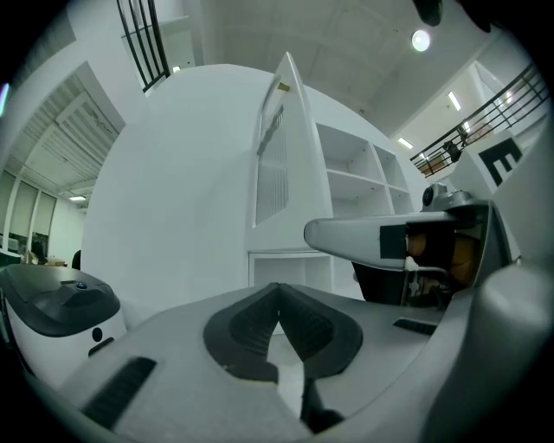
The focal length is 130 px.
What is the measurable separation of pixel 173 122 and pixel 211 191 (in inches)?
29.42

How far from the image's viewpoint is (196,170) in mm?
656

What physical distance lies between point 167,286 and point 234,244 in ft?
1.359

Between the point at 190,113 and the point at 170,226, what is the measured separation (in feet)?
2.941

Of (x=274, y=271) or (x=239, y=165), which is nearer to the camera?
(x=274, y=271)

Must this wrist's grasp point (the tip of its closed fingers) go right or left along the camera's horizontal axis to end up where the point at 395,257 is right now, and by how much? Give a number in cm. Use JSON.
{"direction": "right", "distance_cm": 5.7}

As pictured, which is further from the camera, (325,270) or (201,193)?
(201,193)

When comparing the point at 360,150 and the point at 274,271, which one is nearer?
the point at 274,271

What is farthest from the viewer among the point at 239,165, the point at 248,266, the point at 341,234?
the point at 239,165

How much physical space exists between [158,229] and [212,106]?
0.999 m

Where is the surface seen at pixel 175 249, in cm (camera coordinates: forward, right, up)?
(54.9, -51.0, -14.9)

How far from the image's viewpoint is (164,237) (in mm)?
548

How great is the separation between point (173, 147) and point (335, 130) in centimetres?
100.7

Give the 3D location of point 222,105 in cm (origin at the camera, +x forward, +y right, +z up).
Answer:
(80.8, -44.5, 91.9)

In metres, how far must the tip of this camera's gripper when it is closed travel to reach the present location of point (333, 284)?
0.379

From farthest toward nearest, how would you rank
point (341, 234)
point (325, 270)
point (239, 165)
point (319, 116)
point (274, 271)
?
1. point (319, 116)
2. point (239, 165)
3. point (274, 271)
4. point (325, 270)
5. point (341, 234)

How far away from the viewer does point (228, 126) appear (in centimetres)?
76.5

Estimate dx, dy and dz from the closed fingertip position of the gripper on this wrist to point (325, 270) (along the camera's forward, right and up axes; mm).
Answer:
(330, 167, -130)

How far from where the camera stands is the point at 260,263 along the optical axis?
582 mm

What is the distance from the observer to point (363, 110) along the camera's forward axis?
334.6 cm

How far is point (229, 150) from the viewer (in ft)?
2.379

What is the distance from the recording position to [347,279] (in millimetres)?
653

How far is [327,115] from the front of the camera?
1013 millimetres

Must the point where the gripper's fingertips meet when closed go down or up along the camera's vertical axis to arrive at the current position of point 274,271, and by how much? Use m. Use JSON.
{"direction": "down", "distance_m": 0.188}

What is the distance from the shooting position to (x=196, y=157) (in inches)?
26.45

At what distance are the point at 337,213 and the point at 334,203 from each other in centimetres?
6.1

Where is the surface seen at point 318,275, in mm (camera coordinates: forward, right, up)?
(490, 163, -225)
